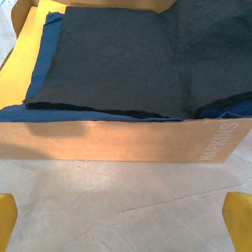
* **fingertip approach distance the shallow brown cardboard tray located at (109, 142):** 6 centimetres
